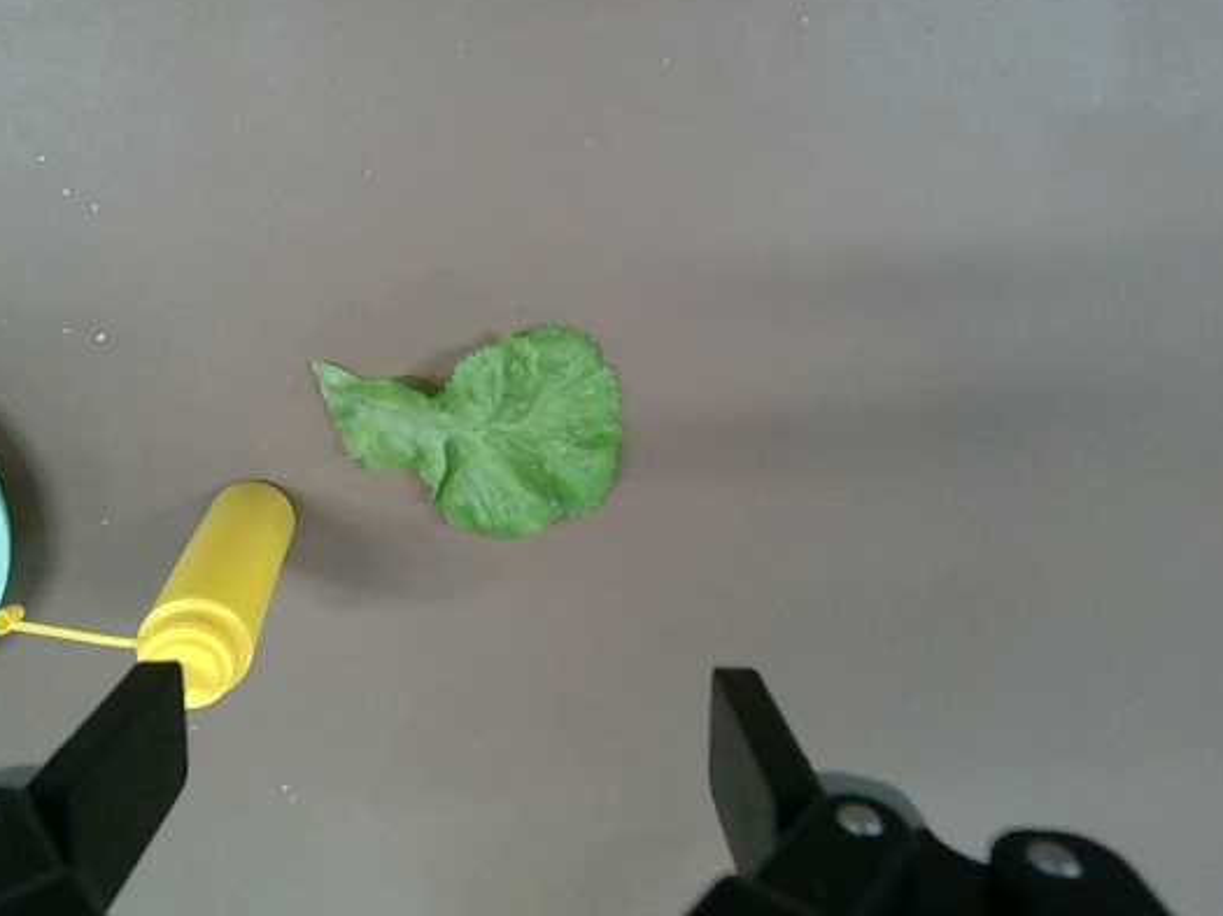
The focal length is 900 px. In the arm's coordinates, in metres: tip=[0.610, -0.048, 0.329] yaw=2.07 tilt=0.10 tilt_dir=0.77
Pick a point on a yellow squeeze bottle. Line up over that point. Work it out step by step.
Yellow squeeze bottle: at (208, 614)
Going straight down, the gripper lands at: (472, 340)
Offset right in the picture ≈ -0.113 m
Offset up in the picture ≈ -0.090 m
Picture right, in the arm's axes = (cos(yaw), sin(yaw)) = (cos(2.07), sin(2.07)) = (-0.479, 0.878)
Picture up, in the arm's axes = (-sin(yaw), cos(yaw)) = (-0.878, -0.479)
Move = offset right × picture right + offset up × picture up = -0.113 × (-0.479, 0.878) + (-0.090) × (-0.878, -0.479) = (0.133, -0.056) m
Goal = tip + move = (0.610, -0.048) + (0.133, -0.056) = (0.743, -0.104) m
Distance to move = √(0.133² + (-0.056)²) = 0.144 m
Lined up before moving (within 0.02 m)? 0.144 ≥ 0.02, so no
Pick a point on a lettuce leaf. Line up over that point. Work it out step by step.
Lettuce leaf: at (513, 448)
Going straight down, the gripper lands at: (472, 340)
Offset right in the picture ≈ 0.021 m
Offset up in the picture ≈ -0.058 m
Picture right, in the arm's axes = (cos(yaw), sin(yaw)) = (cos(2.07), sin(2.07)) = (-0.479, 0.878)
Picture up, in the arm's axes = (-sin(yaw), cos(yaw)) = (-0.878, -0.479)
Move = offset right × picture right + offset up × picture up = 0.021 × (-0.479, 0.878) + (-0.058) × (-0.878, -0.479) = (0.041, 0.046) m
Goal = tip + move = (0.610, -0.048) + (0.041, 0.046) = (0.651, -0.002) m
Distance to move = √(0.041² + 0.046²) = 0.062 m
Lined up before moving (within 0.02 m)? 0.062 ≥ 0.02, so no
